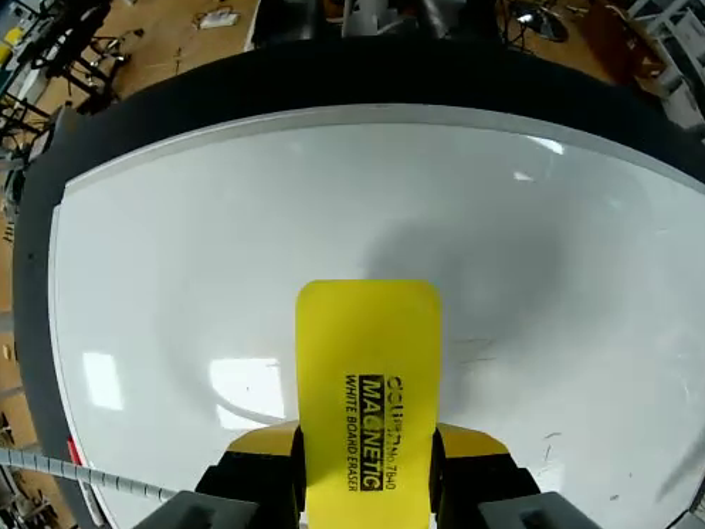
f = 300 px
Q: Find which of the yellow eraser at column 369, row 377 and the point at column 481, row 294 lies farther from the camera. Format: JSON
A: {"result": "point at column 481, row 294"}
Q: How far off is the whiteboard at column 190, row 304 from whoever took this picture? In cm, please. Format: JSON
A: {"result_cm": 17.4}
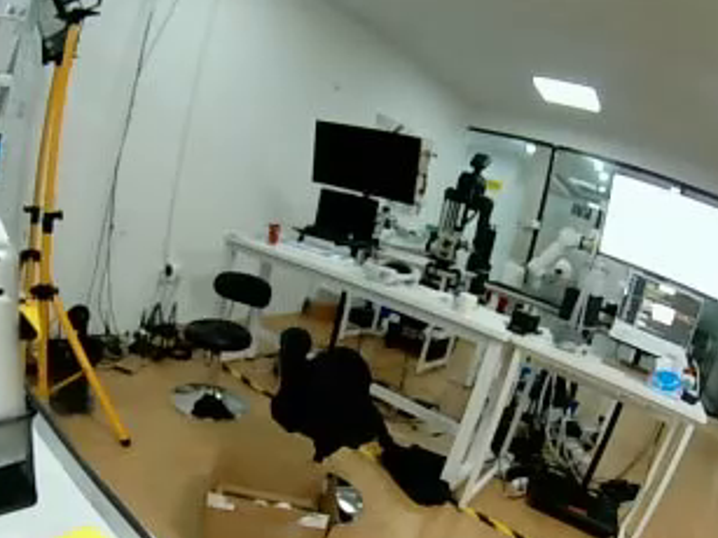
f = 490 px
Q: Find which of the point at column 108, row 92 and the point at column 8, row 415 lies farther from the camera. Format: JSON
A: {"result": "point at column 108, row 92"}
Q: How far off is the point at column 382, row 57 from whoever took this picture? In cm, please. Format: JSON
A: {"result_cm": 425.0}
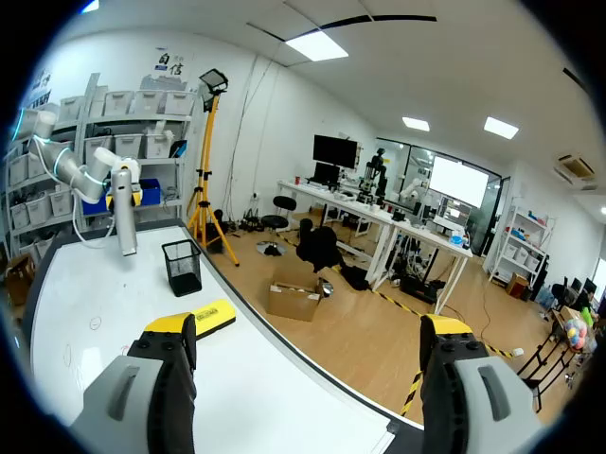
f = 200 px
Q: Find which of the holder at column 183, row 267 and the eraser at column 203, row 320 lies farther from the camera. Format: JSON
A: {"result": "holder"}
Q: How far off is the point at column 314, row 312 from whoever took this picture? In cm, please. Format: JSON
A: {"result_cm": 148.4}
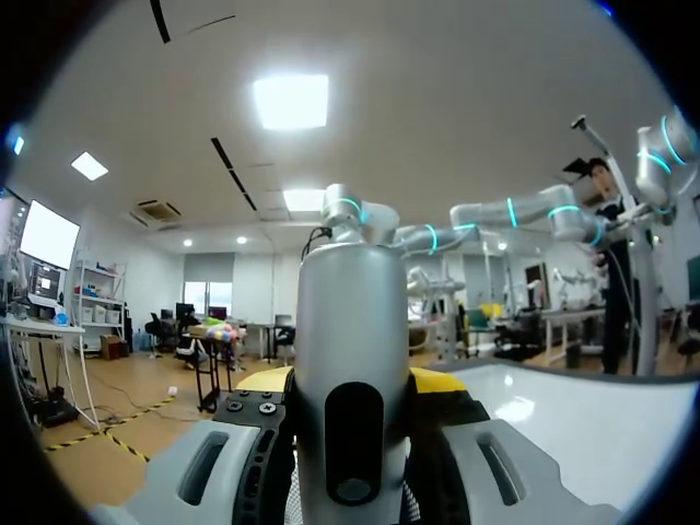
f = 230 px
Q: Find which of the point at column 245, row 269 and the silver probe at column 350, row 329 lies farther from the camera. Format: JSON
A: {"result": "point at column 245, row 269"}
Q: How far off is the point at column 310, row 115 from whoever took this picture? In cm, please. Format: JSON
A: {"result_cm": 165.0}
